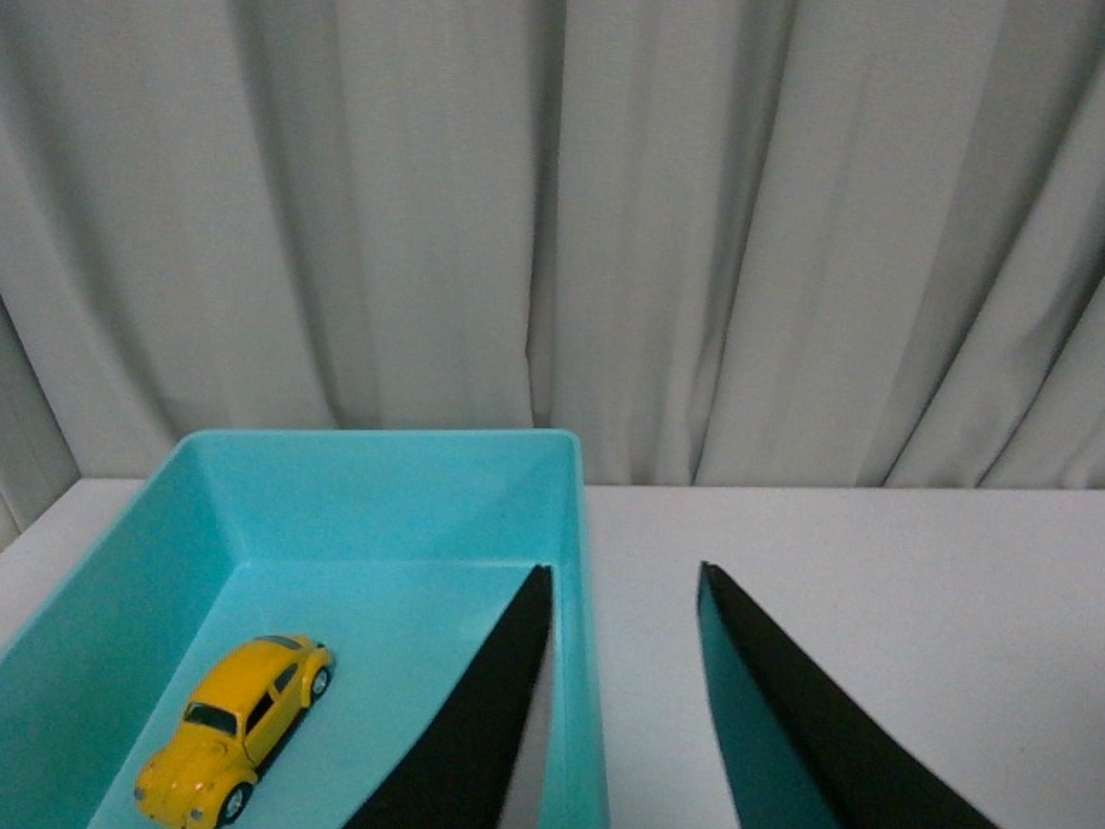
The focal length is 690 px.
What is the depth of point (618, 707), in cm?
37.7
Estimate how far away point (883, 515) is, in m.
0.519
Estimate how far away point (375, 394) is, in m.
0.507
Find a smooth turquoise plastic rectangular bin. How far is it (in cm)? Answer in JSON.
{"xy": [385, 544], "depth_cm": 46.0}
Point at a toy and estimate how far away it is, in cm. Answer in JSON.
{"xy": [197, 784], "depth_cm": 29.5}
